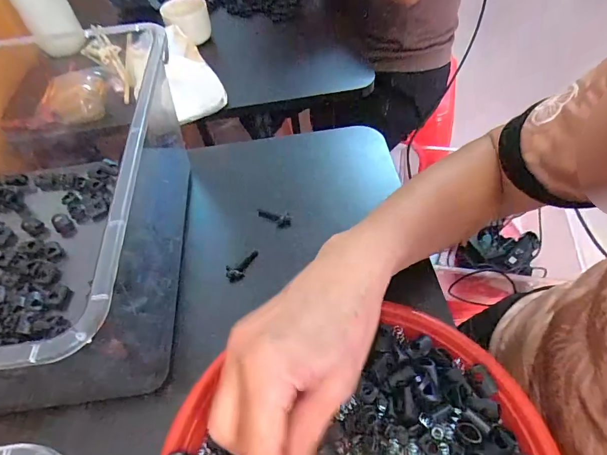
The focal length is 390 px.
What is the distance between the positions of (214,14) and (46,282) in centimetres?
52.4

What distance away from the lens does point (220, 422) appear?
206mm

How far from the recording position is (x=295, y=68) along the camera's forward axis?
739 mm

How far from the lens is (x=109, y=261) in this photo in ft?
0.641

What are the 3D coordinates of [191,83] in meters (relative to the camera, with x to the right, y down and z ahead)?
(-0.152, -0.195, 0.529)

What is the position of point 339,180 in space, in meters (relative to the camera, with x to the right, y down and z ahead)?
(0.046, -0.060, 0.495)

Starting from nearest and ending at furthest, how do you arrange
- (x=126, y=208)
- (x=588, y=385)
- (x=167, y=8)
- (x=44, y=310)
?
(x=126, y=208), (x=588, y=385), (x=44, y=310), (x=167, y=8)

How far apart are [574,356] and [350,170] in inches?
11.73

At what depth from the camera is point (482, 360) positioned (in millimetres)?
266

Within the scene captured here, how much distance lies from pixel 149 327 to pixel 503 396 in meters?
0.260

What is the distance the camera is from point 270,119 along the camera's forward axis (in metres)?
0.545

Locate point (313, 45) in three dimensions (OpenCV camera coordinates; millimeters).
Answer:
(18, -331, 702)

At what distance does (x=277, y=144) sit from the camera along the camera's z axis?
45.8cm

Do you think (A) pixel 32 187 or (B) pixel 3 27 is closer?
(A) pixel 32 187

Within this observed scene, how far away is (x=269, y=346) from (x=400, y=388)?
12.0cm

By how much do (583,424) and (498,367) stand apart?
0.079 meters

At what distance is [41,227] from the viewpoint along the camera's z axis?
0.403 metres

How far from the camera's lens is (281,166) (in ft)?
1.563

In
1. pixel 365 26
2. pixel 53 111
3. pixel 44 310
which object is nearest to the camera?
pixel 44 310

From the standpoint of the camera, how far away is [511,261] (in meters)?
0.716

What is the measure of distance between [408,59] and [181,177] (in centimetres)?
53.4

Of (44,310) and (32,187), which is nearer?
(44,310)
